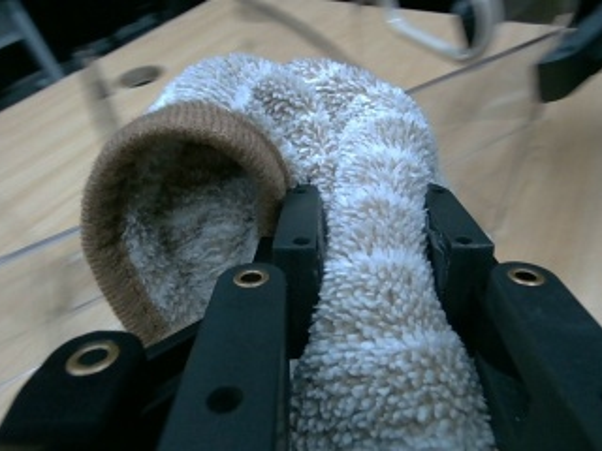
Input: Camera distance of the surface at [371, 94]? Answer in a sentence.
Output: From the lens, the surface at [371, 94] is about 11.6 centimetres away.
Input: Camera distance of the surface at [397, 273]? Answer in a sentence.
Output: From the lens, the surface at [397, 273] is about 8.3 centimetres away.
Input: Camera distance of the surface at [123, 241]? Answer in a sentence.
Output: From the lens, the surface at [123, 241] is about 10.9 centimetres away.
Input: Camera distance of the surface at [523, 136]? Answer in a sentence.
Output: From the lens, the surface at [523, 136] is about 29.7 centimetres away.
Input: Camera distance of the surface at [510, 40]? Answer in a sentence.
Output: From the lens, the surface at [510, 40] is about 40.6 centimetres away.
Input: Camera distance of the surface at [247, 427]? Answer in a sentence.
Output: From the lens, the surface at [247, 427] is about 4.8 centimetres away.
